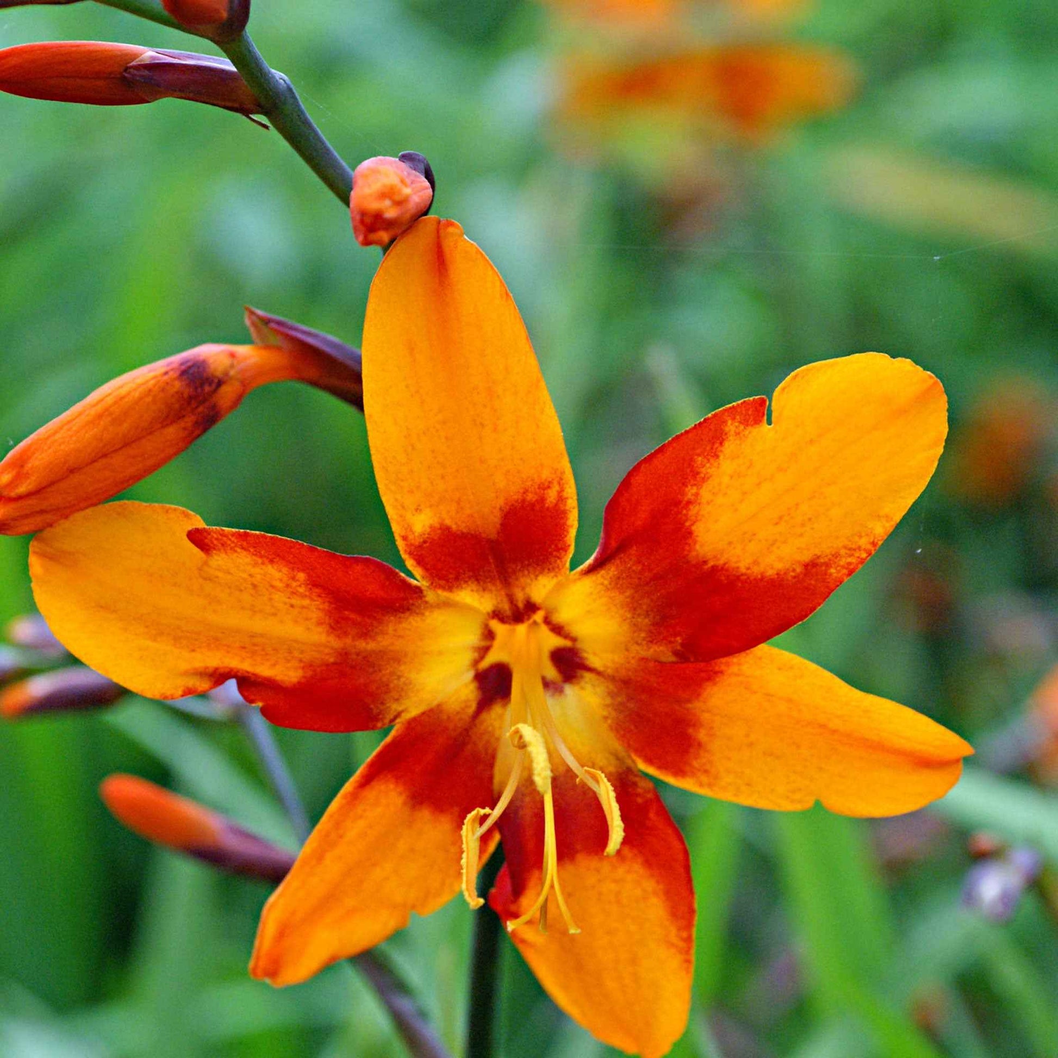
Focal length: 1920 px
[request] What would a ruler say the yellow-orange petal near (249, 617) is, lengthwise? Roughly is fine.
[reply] Roughly 3 centimeters
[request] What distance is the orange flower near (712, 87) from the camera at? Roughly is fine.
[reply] Roughly 40 centimeters
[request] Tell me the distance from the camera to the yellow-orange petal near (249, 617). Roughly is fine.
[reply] Roughly 15 centimeters
